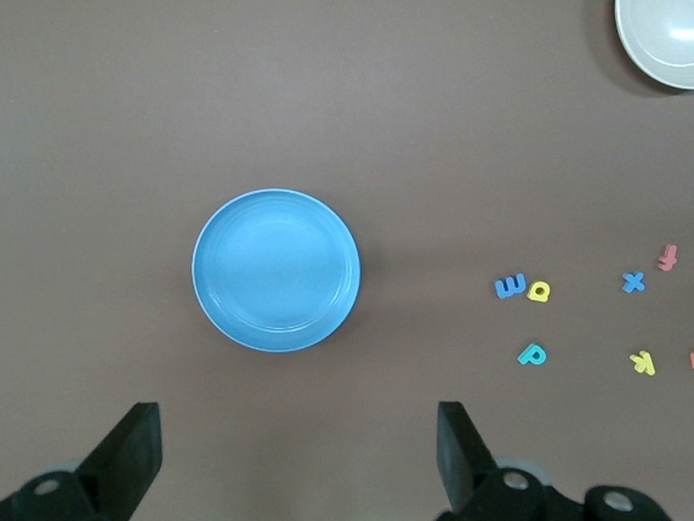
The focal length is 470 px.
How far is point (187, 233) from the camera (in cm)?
57.0
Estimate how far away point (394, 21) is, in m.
0.537
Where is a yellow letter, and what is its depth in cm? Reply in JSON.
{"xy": [539, 292], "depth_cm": 59.3}
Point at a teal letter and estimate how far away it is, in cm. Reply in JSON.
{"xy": [532, 356], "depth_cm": 60.3}
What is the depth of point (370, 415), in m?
0.614
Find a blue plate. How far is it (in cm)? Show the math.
Position in the image: (277, 269)
Edge pixels: (192, 270), (360, 270)
Apparent span = 360 - 192 = 168 px
Real span ≈ 19.9 cm
Depth = focal length * real span / apparent span = 470 * 19.9 / 168 = 55.7 cm
